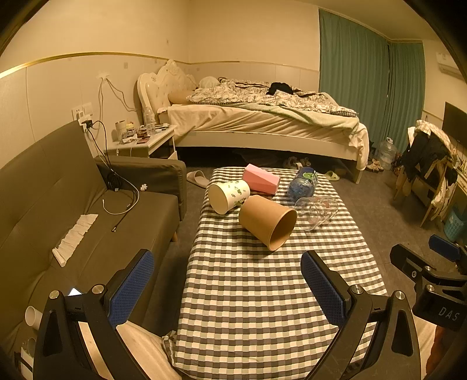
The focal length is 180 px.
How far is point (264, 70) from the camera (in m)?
2.23
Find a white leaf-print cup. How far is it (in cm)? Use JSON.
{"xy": [228, 196], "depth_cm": 38.8}
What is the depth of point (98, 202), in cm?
78.5
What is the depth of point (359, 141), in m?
1.26
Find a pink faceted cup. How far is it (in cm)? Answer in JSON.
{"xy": [261, 183], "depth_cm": 46.8}
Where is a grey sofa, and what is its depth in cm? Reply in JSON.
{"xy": [72, 205], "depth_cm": 64.7}
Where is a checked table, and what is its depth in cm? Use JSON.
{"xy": [262, 292], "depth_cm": 26.9}
